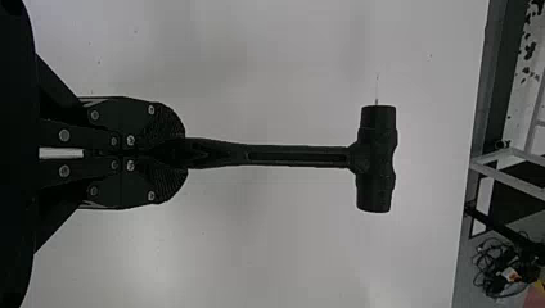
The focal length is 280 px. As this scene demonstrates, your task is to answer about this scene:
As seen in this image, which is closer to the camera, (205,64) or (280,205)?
(205,64)

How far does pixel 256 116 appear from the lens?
0.859ft

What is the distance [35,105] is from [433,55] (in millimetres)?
331

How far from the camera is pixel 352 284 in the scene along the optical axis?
38.8 cm

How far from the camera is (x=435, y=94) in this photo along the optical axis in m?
0.310

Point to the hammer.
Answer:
[296,154]

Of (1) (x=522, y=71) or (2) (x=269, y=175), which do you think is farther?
(1) (x=522, y=71)

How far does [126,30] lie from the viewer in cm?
20.9

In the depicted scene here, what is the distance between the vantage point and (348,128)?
29.5 cm

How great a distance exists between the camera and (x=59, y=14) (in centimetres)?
19.5

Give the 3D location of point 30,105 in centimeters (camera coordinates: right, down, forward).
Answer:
(-7.2, -1.4, 8.2)

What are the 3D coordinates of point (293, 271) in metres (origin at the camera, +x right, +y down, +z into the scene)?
(0.026, 0.148, 0.347)

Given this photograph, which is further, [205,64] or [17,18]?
[205,64]

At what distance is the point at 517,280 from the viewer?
1911 mm

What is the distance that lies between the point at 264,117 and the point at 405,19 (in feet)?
0.549

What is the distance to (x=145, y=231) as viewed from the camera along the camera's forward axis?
272 millimetres

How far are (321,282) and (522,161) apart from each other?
6.077 ft

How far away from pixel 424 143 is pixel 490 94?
53.22 inches
